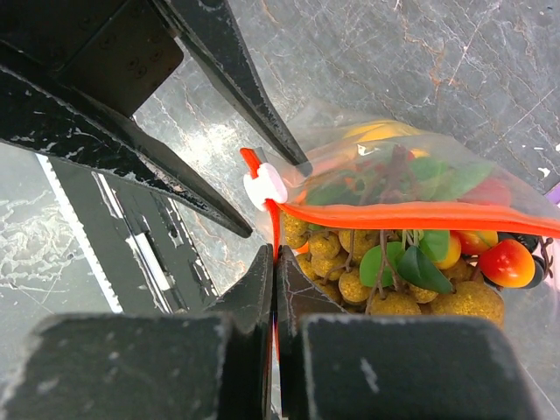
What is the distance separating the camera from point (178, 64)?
6.06 inches

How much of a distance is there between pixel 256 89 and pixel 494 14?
12.41 inches

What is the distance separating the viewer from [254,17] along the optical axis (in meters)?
0.34

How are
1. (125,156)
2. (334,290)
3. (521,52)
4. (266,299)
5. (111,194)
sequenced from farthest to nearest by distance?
(111,194) > (521,52) > (334,290) > (125,156) > (266,299)

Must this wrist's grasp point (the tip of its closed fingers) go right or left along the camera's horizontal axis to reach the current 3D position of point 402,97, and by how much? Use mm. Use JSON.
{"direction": "right", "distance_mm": 121}

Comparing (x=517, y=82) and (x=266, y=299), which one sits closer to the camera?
(x=266, y=299)

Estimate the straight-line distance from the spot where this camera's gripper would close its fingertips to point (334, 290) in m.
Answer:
0.08

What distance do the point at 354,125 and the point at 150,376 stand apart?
0.34 m

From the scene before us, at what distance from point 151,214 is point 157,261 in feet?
0.17

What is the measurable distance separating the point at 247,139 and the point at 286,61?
87mm

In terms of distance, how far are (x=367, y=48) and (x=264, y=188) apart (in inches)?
10.72

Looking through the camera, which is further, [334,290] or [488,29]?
[488,29]

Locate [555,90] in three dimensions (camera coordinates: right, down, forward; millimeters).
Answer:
(253, -111, 310)

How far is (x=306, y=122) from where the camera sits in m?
0.35

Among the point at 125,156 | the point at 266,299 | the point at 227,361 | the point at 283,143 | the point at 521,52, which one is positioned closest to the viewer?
the point at 227,361

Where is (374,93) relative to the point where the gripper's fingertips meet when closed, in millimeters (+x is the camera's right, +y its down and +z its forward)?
(94, -132, 184)

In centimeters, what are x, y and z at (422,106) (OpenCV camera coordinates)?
(13.8, -10.1, 32.8)

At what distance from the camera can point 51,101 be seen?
90 mm

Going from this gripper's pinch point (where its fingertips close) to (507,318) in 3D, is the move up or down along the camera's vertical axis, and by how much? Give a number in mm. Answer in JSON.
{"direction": "down", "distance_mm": 90}

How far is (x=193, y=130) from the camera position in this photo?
0.36 metres

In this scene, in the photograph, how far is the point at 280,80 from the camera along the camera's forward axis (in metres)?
0.35

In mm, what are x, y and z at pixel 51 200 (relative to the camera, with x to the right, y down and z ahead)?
(-267, -12, 396)

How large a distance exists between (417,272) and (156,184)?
0.14 metres

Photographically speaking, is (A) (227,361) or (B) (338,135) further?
(B) (338,135)

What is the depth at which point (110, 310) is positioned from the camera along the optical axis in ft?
1.31

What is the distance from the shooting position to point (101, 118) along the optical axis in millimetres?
103

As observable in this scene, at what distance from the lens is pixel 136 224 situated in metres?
0.38
